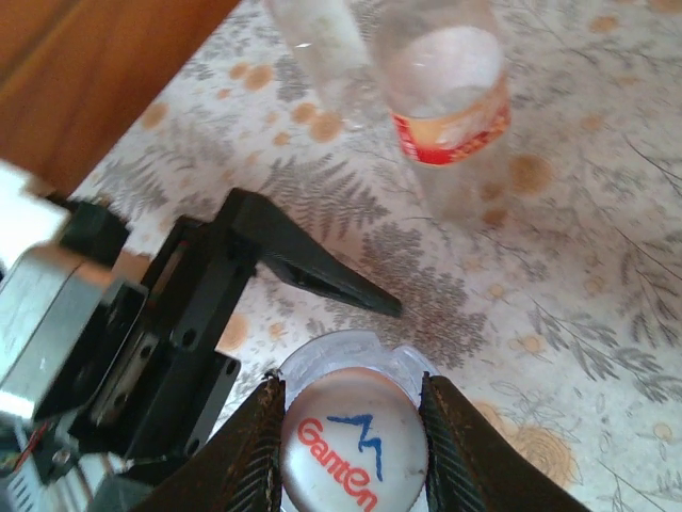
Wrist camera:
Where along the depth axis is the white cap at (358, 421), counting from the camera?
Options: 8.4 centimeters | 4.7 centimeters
8.4 centimeters
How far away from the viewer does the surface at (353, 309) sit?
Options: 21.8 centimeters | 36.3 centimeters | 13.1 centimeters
36.3 centimeters
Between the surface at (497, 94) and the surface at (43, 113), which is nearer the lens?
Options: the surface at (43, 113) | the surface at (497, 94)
the surface at (497, 94)
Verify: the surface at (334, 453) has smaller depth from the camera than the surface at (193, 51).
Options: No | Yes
Yes
